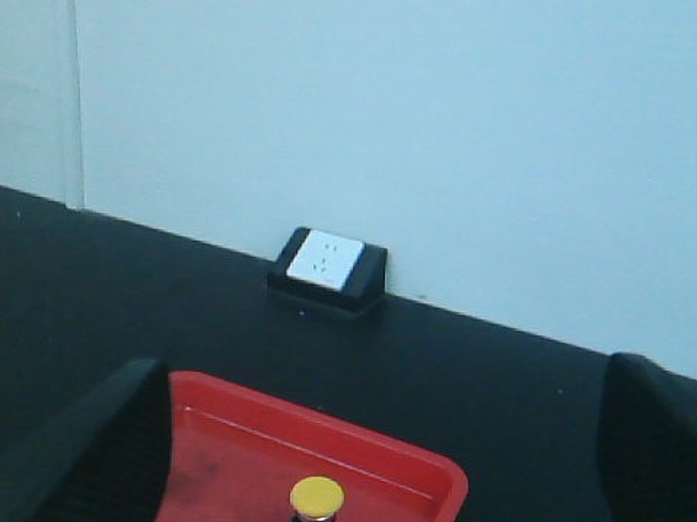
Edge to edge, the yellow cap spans 3.8cm.
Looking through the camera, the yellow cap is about 52.8cm away.
